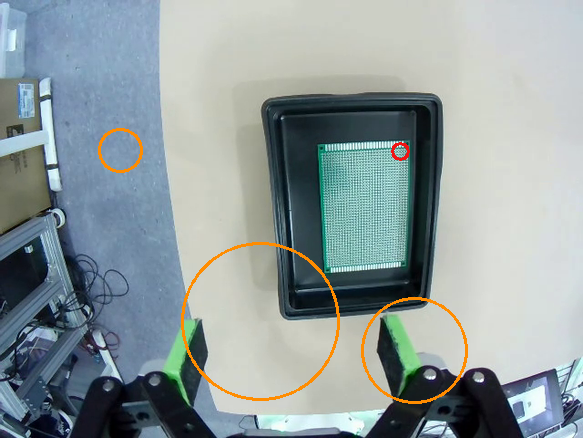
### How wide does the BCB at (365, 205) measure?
3.2 inches.

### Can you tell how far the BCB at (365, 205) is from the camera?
11.0 inches.

